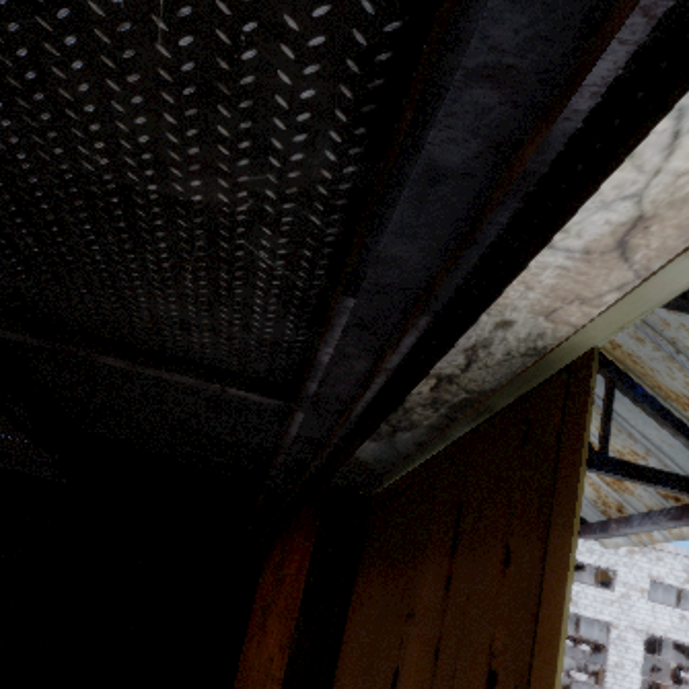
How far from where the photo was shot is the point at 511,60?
1112mm

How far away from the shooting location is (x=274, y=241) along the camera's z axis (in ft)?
6.28

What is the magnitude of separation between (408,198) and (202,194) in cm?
60

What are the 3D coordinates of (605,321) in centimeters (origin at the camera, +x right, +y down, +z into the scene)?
(62, -4, 175)

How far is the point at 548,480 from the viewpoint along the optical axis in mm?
1894

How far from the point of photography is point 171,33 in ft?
4.24

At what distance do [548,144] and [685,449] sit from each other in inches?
109

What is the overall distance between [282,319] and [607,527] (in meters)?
2.90

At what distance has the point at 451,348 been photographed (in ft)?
6.82

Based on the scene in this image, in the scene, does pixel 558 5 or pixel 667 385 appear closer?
pixel 558 5

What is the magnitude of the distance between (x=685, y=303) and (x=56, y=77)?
5.22 ft

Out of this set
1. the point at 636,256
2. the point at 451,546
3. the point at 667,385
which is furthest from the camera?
the point at 667,385

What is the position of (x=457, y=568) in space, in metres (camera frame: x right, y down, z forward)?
(0.39, 0.81, 2.37)

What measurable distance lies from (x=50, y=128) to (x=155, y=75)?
400 millimetres

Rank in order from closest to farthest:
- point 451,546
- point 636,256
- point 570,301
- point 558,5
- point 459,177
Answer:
point 558,5, point 459,177, point 636,256, point 570,301, point 451,546

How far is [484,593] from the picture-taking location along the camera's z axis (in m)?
2.08

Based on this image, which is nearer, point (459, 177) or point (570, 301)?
point (459, 177)

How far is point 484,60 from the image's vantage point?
1119 mm

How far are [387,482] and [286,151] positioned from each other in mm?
2667

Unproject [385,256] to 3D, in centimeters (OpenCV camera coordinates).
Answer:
(9, -21, 168)

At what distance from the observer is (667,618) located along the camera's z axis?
33.9m

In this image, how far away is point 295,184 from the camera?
1656 mm
